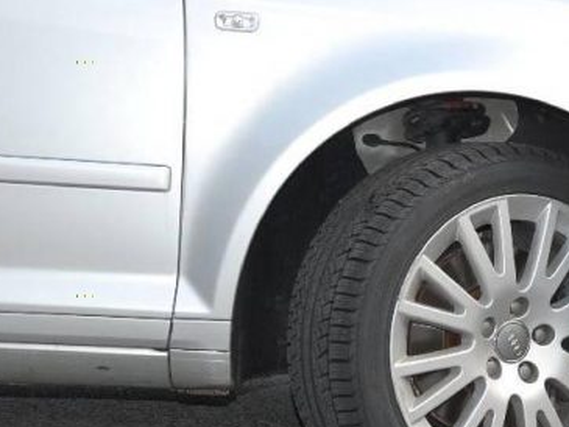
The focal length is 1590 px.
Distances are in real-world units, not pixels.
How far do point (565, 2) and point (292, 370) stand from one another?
3.12 ft

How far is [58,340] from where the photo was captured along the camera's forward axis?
321cm

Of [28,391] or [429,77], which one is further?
[28,391]

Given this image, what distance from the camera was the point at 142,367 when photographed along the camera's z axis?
3.20 meters

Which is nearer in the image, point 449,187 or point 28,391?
point 449,187

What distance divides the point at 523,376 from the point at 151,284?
0.77 metres

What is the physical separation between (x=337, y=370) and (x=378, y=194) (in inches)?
14.4

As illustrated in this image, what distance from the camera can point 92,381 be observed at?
128 inches

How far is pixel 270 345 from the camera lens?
3493 mm

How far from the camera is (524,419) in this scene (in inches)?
125

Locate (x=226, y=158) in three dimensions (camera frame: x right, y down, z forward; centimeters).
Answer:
(-11, -11, 316)

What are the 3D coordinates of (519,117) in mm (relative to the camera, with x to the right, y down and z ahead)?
(520, -212, 3480)

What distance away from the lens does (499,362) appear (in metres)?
3.19

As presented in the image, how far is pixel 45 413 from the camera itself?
4513mm

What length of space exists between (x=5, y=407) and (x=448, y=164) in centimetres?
192

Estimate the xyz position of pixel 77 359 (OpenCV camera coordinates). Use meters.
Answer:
(-0.42, 0.29, 3.22)

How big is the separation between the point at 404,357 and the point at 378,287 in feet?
0.50

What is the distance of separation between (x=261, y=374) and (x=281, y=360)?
107 millimetres

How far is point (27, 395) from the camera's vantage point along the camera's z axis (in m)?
3.79

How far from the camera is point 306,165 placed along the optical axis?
3467 millimetres

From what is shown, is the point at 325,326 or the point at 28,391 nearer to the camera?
the point at 325,326
